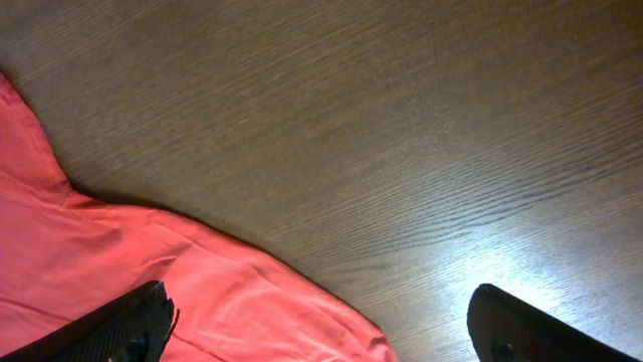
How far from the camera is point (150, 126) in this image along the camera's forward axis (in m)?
0.274

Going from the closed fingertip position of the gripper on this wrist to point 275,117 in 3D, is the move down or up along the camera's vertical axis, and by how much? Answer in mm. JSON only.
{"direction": "up", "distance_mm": 86}

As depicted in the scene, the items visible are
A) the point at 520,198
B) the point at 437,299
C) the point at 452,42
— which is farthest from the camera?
the point at 437,299

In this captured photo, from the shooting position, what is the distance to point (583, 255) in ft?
0.942

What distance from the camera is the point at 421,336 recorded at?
308 mm

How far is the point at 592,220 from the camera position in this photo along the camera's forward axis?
0.919 feet

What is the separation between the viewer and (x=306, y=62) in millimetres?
259

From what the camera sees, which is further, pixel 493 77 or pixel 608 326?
pixel 608 326

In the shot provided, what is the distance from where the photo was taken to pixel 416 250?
0.952 ft

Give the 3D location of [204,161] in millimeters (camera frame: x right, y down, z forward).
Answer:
(-98, -16, 278)

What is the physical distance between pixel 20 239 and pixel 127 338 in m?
0.321

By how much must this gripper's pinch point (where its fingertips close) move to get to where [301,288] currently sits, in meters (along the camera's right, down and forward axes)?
(-0.015, 0.065, 0.205)

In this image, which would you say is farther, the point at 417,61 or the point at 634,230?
the point at 634,230

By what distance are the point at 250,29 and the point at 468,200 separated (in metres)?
0.229

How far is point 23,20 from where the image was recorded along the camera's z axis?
259 mm

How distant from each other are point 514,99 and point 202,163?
0.863ft

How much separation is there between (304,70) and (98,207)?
0.218 meters

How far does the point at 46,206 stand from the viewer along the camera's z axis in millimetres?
291

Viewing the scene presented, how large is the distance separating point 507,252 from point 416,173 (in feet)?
0.367

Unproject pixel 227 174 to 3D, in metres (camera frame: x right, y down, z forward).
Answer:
(-0.078, -0.005, 0.280)

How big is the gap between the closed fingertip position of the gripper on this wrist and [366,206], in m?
0.193

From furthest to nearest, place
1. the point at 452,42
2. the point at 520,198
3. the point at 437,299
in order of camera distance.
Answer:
the point at 437,299
the point at 520,198
the point at 452,42

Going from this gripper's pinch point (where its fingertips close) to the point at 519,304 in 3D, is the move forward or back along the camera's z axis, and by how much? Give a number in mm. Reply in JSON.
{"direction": "back", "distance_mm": 17}

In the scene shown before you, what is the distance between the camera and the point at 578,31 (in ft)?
0.815

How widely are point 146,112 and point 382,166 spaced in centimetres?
20.3

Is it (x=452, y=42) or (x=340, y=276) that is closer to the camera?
(x=452, y=42)

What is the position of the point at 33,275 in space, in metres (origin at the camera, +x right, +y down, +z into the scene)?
(-0.270, 0.090, 0.306)
